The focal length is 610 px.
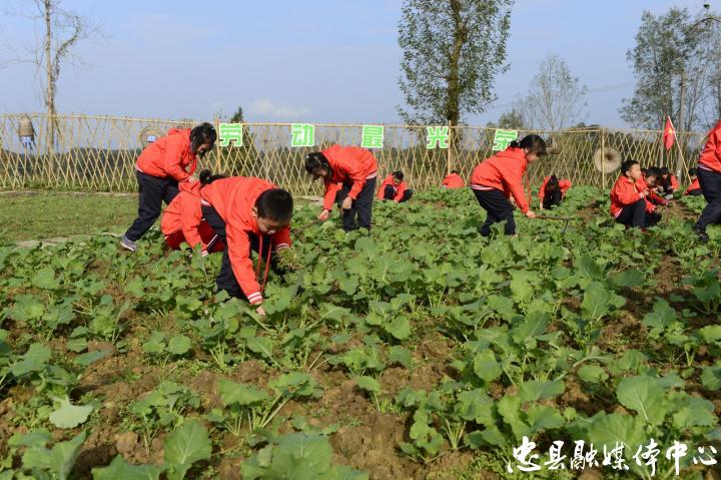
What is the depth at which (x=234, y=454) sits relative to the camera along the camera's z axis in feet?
7.27

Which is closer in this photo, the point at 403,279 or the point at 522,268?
the point at 403,279

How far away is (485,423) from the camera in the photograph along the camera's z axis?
6.79 feet

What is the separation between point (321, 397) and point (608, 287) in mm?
1890

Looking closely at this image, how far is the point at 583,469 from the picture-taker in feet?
6.61

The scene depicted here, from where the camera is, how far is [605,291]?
307 centimetres

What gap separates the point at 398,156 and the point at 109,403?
47.7 feet

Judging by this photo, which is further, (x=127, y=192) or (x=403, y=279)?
(x=127, y=192)

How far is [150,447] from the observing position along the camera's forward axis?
2.28 m

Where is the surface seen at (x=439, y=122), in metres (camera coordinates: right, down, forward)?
(2.72, -4.06, 21.23)

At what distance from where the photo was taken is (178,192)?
20.1 feet

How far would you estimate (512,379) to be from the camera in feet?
8.27

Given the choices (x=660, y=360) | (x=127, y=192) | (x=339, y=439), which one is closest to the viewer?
(x=339, y=439)

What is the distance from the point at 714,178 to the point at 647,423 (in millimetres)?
5217

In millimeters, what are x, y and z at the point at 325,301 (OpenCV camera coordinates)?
(-223, 394, 3953)

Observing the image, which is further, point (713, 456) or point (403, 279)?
point (403, 279)

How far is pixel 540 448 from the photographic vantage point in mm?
2143

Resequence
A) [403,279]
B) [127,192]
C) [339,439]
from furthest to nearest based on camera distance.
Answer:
[127,192] → [403,279] → [339,439]

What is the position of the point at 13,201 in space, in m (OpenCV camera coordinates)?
(-6.88, -0.75, 12.15)

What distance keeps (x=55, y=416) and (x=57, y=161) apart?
15744mm

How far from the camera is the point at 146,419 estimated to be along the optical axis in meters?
2.32

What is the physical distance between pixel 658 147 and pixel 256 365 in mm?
19055

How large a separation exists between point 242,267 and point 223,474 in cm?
172
